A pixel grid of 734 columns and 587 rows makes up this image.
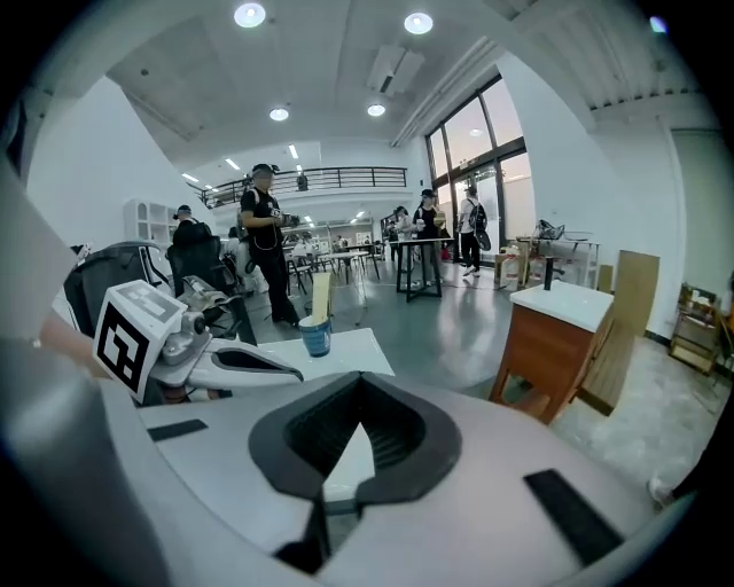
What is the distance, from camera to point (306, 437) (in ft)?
0.22

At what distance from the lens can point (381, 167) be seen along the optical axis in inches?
218.72

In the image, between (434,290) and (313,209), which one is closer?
(434,290)

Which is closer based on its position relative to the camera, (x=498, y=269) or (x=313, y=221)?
(x=498, y=269)

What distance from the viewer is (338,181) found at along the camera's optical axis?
549.2 cm

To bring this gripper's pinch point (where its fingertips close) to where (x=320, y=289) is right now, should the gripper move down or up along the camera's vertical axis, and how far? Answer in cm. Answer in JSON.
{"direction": "up", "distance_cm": 5.4}

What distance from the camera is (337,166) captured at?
5442 millimetres

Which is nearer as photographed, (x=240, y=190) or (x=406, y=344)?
(x=406, y=344)

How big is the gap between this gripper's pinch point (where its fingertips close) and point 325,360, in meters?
0.34

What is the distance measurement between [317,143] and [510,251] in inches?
267.69

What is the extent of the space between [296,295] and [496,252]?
4414mm

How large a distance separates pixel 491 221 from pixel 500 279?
2074 millimetres

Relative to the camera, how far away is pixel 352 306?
2120 mm

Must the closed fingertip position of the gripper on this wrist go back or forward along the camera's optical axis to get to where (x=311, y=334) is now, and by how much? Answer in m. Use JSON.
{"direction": "forward", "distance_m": 0.296}

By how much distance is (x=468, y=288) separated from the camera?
240.9cm

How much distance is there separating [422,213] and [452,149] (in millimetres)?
3587

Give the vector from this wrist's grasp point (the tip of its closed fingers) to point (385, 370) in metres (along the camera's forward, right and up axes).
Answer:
(0.248, 0.054, -0.123)

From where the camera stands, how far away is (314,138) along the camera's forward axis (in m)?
4.83

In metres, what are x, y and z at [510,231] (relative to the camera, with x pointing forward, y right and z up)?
(2.972, 3.151, 1.268)

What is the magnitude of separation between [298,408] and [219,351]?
0.14 metres

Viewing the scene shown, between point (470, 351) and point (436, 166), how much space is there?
19.635ft

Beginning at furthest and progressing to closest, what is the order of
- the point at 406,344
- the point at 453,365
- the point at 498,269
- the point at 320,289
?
the point at 498,269, the point at 406,344, the point at 453,365, the point at 320,289

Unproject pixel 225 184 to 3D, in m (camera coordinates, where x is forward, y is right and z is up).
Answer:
(4.944, -5.313, 4.053)

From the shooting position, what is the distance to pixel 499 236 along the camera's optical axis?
3.26 metres

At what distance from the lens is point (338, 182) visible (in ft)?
18.10

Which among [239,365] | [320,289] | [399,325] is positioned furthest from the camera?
[399,325]

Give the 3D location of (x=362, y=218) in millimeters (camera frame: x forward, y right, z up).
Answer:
(6208, -55, 2678)
